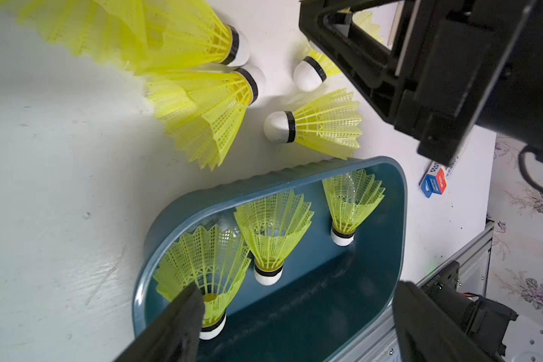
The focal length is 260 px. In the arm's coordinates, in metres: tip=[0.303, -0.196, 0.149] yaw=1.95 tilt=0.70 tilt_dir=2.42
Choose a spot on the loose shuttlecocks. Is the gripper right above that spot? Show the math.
Loose shuttlecocks: at (316, 120)
Going straight down, the gripper lands at: (197, 192)
Gap right in the image ≈ 0.092 m
Gap up in the image ≈ 0.050 m
Image right, in the arm's axes = (cos(yaw), sin(yaw)) = (cos(1.95), sin(1.95)) = (-0.370, 0.929)
Image up, in the arm's axes = (-sin(yaw), cos(yaw)) = (-0.929, -0.370)
Move = gap right · image right + gap up · image up = 0.092 · (-0.370, 0.929) + 0.050 · (-0.929, -0.370) = (-0.080, 0.067) m
Goal = tip + move = (0.303, -0.196) + (-0.080, 0.067) = (0.223, -0.129) m
Distance to move = √((-0.080)² + 0.067²) = 0.104 m
Lined up (within 0.02 m)? 0.104 ≥ 0.02, so no
